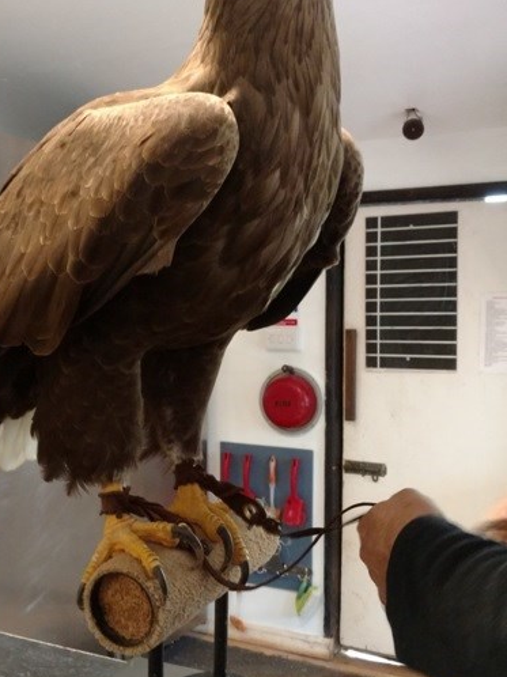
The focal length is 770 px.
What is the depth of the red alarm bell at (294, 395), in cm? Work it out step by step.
Edge pixels: (290, 366), (290, 433)
Physical size across the view ≈ 23.5 cm
Size in the image = 433 − 366 = 67 px
Depth = focal length × physical size ÷ size in the image = 770 × 23.5 ÷ 67 = 270.1 cm
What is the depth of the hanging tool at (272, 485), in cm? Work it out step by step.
Edge pixels: (271, 455), (273, 516)
Physical size across the view ≈ 22.1 cm
Size in the image = √((273 − 271)² + (516 − 455)²) = 61 px
Depth = focal length × physical size ÷ size in the image = 770 × 22.1 ÷ 61 = 279.0 cm
